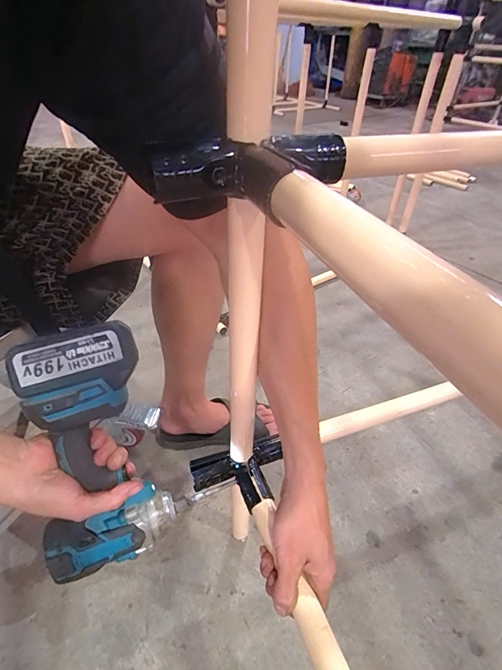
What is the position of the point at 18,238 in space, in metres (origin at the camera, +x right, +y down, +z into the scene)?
(-0.239, -0.099, 0.371)

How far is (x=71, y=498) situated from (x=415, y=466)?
0.61 metres

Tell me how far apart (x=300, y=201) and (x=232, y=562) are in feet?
1.88

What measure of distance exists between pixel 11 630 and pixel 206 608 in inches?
10.33

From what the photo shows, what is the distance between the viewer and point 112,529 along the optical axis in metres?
0.37

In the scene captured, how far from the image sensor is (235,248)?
10.60 inches

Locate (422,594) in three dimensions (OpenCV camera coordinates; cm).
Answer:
(25.7, 38.8, 54.0)

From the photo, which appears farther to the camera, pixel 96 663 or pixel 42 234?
pixel 96 663

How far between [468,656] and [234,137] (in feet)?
2.26

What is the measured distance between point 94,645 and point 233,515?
24.3 cm

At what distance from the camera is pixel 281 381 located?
330 mm

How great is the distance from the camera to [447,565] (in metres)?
0.57

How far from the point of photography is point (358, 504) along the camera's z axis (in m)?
0.64

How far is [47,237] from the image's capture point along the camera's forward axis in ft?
1.27

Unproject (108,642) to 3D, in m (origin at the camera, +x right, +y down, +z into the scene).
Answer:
(-0.190, 0.410, 0.481)

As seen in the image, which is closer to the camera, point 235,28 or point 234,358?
point 235,28

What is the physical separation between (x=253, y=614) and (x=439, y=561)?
1.000 ft

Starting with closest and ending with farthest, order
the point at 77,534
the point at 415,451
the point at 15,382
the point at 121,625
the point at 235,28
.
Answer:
1. the point at 235,28
2. the point at 15,382
3. the point at 77,534
4. the point at 121,625
5. the point at 415,451

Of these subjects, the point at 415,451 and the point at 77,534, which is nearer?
the point at 77,534

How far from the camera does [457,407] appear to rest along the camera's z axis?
815 millimetres

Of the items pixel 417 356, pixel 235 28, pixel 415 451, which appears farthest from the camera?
pixel 417 356

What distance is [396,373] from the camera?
894mm

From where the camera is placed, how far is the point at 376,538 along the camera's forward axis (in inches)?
23.45
